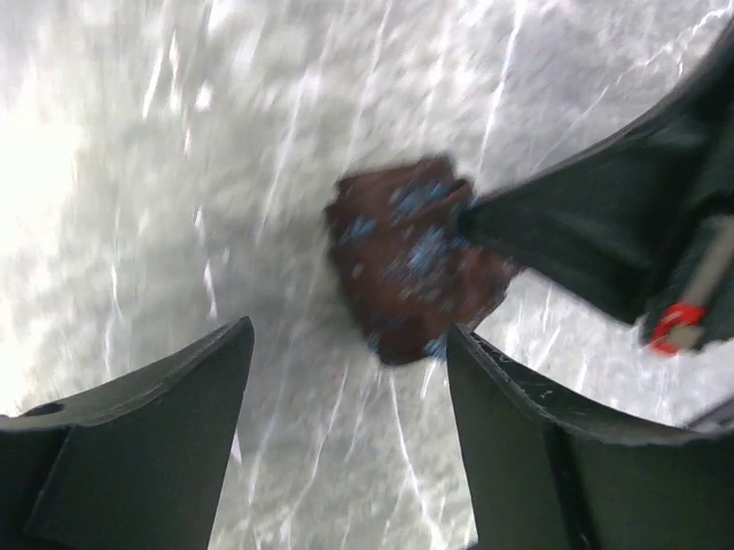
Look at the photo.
Relative to the camera, the spot at (529, 108) sits at a depth of 25.1 centimetres.
The spot at (282, 323) appears at a camera distance of 19.7 centimetres.
The scene depth at the spot at (525, 340) is 27.0 centimetres.
Behind the spot at (538, 455), at a greater camera distance, sits the spot at (24, 61), by 7.4 centimetres.
The depth of the spot at (690, 140) is 12.9 centimetres.
